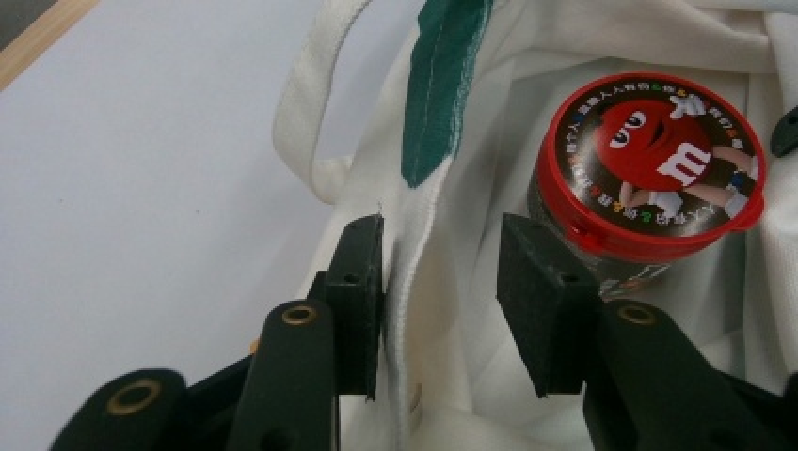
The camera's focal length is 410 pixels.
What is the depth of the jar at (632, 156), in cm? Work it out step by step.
Real span ≈ 6.3 cm
Opposite edges: (593, 84), (686, 256)
Apparent span = √((686 − 593)² + (256 − 84)²) = 196 px
Depth = focal length × real span / apparent span = 410 × 6.3 / 196 = 13.2 cm
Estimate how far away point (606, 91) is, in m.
0.138
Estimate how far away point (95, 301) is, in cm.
21.4
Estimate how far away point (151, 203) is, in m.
0.235
